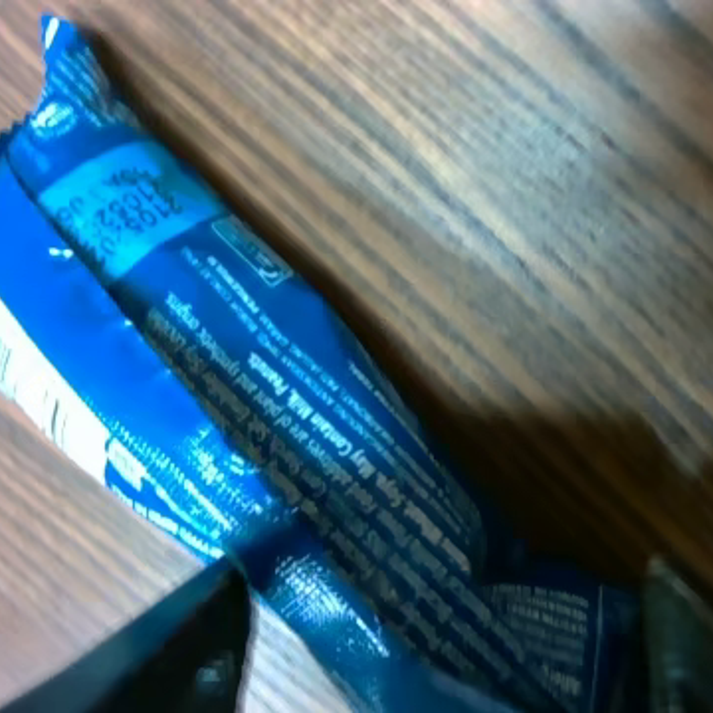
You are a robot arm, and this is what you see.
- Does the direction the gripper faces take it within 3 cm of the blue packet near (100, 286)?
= Nope
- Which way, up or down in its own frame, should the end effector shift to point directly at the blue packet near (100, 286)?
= up
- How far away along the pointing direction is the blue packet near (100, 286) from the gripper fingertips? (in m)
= 0.021
